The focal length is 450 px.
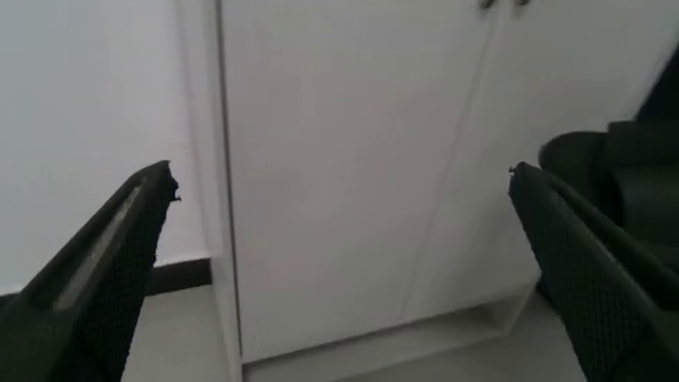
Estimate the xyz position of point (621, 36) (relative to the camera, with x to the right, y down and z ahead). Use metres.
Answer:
(0.250, -0.137, 0.414)

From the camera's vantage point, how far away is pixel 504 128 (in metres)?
0.428

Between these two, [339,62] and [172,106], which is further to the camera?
[172,106]

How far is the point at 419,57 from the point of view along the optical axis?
34.1cm

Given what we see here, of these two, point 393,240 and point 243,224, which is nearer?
point 243,224

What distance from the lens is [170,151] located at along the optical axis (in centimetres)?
55.3

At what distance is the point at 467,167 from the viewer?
0.446 m

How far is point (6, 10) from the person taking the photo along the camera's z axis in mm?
403

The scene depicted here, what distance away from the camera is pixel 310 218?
0.401 meters

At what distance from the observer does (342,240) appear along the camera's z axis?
443 mm

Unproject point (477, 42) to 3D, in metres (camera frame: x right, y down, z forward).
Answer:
(0.105, -0.114, 0.353)

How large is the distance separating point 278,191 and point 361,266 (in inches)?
6.54

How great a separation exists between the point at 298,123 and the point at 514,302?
0.547m

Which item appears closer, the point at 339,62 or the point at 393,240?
the point at 339,62

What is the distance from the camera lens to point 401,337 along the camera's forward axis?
702 millimetres

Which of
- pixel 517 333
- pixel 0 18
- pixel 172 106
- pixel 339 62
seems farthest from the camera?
pixel 517 333

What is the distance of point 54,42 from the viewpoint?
1.426 feet

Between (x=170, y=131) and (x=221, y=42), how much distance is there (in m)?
0.308

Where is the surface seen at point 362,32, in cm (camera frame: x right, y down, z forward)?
(1.5, -10.7, 30.6)

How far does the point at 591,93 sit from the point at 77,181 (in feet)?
1.875

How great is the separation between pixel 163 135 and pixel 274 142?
0.268 metres

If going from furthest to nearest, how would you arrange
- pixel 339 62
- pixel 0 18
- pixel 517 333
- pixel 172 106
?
1. pixel 517 333
2. pixel 172 106
3. pixel 0 18
4. pixel 339 62

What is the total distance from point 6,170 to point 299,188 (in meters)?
0.364
